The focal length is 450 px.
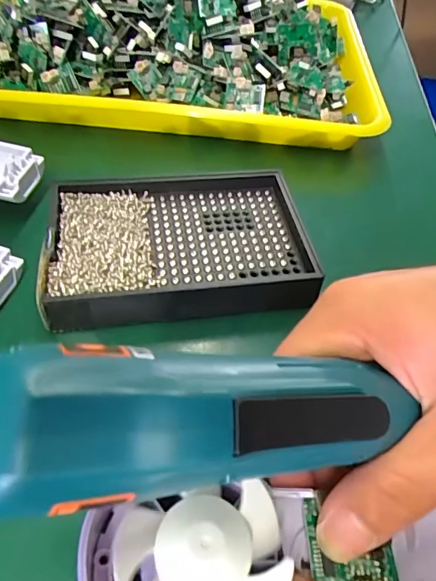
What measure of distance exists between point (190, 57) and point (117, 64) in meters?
0.057

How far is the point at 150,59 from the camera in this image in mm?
341

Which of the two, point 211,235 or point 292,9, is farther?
point 292,9

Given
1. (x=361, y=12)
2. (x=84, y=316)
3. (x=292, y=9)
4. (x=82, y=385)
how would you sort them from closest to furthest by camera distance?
(x=82, y=385) → (x=84, y=316) → (x=292, y=9) → (x=361, y=12)

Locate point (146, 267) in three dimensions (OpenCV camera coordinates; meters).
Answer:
(-0.037, -0.012, 0.233)

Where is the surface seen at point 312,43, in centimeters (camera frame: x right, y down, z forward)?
(7.5, -19.6, 36.0)

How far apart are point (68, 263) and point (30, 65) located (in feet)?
0.625

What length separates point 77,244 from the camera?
236mm

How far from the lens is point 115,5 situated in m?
0.339

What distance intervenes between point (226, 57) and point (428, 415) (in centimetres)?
30.1

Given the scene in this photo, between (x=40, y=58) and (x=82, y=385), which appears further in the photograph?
(x=40, y=58)

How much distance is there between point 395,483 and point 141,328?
0.449 ft

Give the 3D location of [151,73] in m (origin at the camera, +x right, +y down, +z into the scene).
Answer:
(-0.050, -0.163, 0.341)

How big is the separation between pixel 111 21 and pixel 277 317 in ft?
0.863

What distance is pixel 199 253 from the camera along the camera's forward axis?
0.801 feet

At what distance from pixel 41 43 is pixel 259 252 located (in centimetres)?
22.8

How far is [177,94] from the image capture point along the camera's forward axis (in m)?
0.333

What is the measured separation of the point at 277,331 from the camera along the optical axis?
0.794 feet

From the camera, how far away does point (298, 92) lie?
1.118 ft

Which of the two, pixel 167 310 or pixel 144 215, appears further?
pixel 144 215

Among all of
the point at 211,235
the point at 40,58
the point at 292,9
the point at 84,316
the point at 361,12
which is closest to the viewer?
the point at 84,316

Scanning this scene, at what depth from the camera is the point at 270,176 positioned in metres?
0.279

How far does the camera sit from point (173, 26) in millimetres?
339
